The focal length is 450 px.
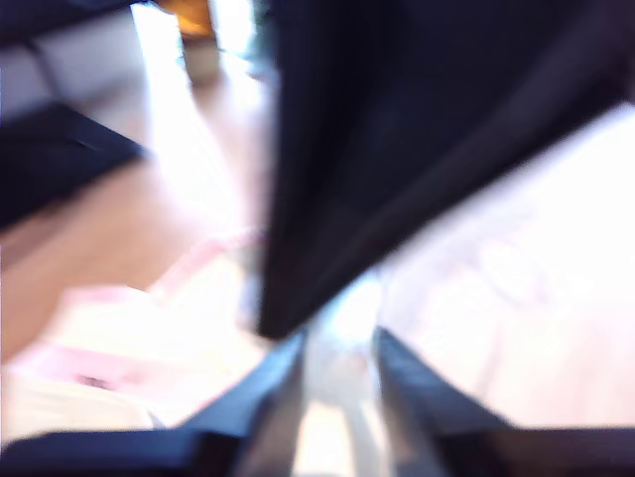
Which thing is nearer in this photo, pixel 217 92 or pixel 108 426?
pixel 108 426

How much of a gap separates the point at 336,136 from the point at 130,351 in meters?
0.23

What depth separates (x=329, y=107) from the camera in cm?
7.3

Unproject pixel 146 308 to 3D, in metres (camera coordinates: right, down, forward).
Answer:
(-0.113, 0.041, 0.285)

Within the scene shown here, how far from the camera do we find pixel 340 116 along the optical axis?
2.92 inches

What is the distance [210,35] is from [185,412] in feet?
1.41

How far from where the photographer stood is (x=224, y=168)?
40.2 cm

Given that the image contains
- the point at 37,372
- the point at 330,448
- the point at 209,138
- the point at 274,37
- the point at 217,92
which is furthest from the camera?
the point at 217,92

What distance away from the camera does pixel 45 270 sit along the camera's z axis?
312 mm

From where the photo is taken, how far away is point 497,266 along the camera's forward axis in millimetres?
303

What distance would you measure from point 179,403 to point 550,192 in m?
0.31

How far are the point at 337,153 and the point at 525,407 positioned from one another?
0.684ft

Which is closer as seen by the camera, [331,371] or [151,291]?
[331,371]

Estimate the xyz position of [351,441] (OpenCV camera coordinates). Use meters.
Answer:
(0.013, 0.096, 0.220)

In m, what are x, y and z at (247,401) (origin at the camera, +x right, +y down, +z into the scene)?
(-0.015, 0.031, 0.089)

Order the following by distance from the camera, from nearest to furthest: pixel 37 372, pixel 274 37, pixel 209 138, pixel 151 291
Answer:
1. pixel 274 37
2. pixel 37 372
3. pixel 151 291
4. pixel 209 138

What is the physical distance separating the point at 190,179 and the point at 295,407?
31.4cm

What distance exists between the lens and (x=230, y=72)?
0.56 meters

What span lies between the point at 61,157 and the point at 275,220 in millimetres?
404

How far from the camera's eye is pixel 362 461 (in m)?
0.21

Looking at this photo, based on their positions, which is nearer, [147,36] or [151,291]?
[151,291]

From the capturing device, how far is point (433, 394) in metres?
0.09

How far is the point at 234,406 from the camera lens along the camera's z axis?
0.288 ft
